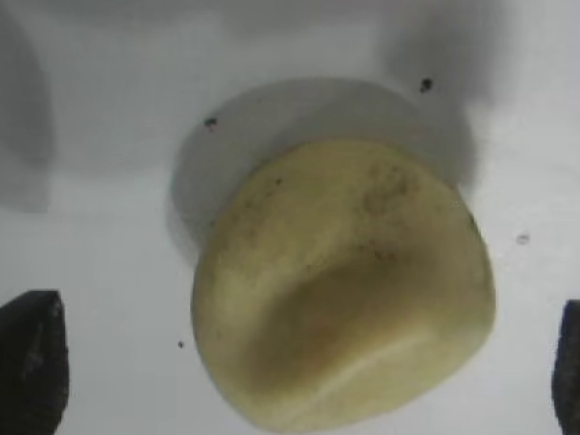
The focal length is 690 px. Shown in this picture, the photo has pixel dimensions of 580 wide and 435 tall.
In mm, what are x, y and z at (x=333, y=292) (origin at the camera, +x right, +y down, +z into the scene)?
(8, 13, 123)

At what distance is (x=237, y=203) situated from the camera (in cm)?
13.7

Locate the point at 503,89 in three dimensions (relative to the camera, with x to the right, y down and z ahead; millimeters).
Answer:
(44, -26, 141)

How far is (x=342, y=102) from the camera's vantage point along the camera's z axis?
14.4 centimetres

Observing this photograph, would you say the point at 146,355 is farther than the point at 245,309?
Yes

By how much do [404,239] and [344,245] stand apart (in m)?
0.01

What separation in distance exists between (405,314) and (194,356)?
0.06m

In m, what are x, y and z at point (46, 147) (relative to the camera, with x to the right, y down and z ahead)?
(-0.052, -0.015, 0.150)

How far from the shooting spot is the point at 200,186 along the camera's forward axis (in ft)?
0.50

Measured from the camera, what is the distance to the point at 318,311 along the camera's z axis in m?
0.12

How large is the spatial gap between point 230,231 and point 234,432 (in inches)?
2.51

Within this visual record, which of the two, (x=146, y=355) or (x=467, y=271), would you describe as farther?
(x=146, y=355)

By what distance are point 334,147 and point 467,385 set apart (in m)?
0.07

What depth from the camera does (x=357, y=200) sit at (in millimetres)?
127

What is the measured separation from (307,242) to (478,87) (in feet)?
0.16

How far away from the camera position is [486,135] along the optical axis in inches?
5.70

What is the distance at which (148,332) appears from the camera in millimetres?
164

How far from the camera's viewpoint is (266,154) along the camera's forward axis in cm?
14.8

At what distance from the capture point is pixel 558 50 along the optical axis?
138mm

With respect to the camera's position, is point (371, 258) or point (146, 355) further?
point (146, 355)

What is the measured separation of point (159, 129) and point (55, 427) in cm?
6.0
